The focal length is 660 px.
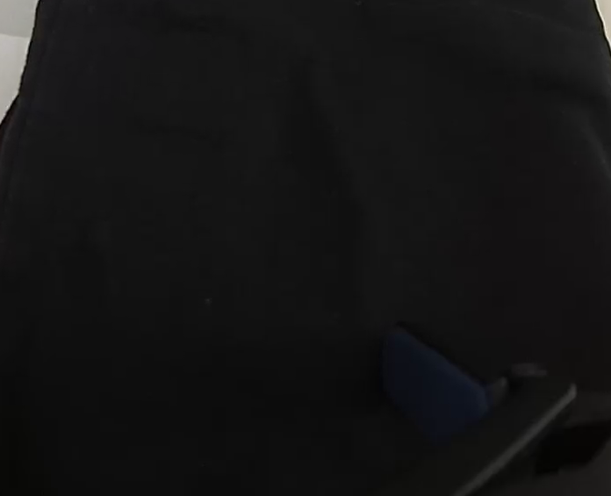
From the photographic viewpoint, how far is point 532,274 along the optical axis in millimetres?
154

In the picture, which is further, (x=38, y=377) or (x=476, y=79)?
(x=476, y=79)

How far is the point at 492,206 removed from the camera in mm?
165

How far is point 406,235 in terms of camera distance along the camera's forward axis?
158 mm

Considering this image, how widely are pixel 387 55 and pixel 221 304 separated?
0.288ft

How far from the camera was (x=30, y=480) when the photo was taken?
121mm

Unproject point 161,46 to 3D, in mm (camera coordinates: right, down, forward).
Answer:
(-37, -54, 166)

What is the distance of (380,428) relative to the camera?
0.440 feet

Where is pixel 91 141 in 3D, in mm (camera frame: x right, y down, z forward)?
(-52, -26, 152)

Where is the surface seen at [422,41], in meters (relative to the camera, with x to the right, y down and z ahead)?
(0.036, -0.060, 0.185)

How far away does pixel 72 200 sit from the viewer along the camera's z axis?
146 mm

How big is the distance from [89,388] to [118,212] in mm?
42

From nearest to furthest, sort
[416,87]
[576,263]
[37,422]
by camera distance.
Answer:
[37,422]
[576,263]
[416,87]

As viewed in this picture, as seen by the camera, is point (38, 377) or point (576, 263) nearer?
point (38, 377)

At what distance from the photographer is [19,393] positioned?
128 millimetres

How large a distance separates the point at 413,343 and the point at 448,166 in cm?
5.8

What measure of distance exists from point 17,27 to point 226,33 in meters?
0.09

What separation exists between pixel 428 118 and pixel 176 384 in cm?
9.7

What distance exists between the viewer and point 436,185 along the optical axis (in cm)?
16.6

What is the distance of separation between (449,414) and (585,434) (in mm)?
27

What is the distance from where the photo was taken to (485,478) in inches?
2.98

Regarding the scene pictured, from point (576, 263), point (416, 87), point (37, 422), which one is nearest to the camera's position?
point (37, 422)

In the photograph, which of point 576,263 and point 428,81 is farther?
point 428,81
